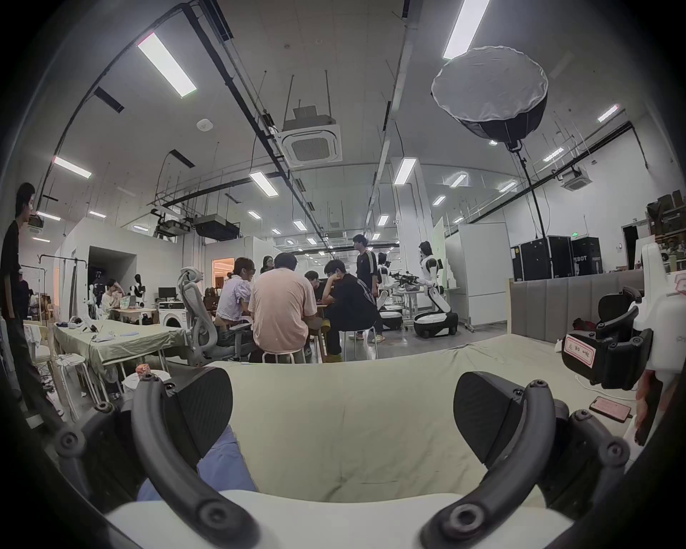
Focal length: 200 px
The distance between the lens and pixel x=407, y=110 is 3.79 m.
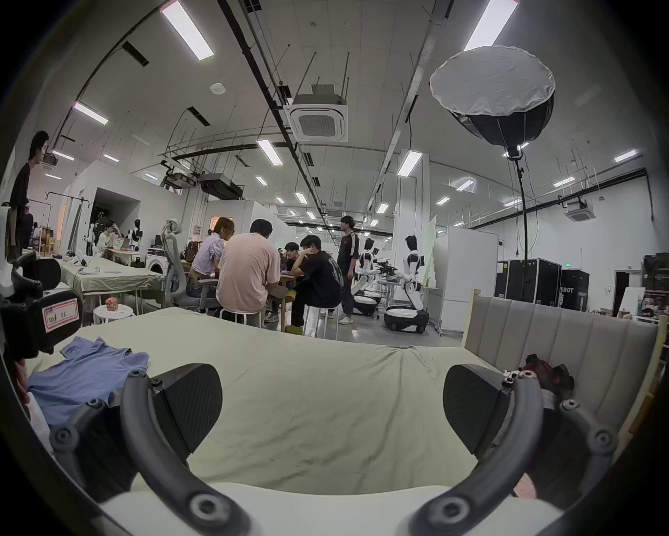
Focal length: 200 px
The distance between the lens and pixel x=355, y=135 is 5.30 m.
